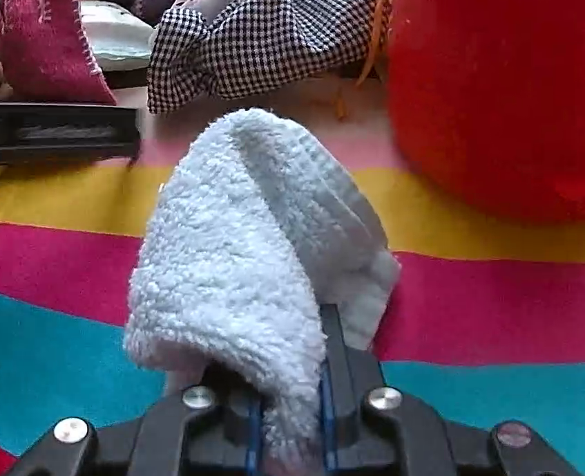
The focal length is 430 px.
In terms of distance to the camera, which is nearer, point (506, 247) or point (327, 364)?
point (327, 364)

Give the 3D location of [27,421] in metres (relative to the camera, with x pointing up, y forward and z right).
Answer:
(-0.070, 0.127, -0.100)

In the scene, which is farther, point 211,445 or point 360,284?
point 360,284

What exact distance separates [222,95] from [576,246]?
0.661 ft

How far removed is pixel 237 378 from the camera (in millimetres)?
91

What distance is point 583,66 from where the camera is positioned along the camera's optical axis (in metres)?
0.11

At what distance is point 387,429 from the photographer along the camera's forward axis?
2.98 inches

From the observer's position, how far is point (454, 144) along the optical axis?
0.16m

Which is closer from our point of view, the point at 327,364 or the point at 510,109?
the point at 327,364

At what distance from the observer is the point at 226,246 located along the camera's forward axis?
10.5 cm

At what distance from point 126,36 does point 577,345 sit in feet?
1.11

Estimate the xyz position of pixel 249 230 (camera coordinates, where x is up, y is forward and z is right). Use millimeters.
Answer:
(2, 110, -11)

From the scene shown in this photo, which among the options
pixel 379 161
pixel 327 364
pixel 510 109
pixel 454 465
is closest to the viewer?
pixel 454 465

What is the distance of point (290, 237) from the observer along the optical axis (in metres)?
0.12

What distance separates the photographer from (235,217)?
0.365ft

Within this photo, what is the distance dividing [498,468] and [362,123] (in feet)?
0.60

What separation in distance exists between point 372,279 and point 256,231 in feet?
0.14

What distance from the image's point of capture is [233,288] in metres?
0.10

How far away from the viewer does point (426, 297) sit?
5.93 inches

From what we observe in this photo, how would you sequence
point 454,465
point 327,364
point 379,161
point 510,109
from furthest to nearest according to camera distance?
point 379,161, point 510,109, point 327,364, point 454,465

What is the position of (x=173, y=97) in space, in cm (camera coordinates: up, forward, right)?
(8.0, 22.9, -6.9)

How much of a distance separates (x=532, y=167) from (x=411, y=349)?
82 mm

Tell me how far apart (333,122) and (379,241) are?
105 mm
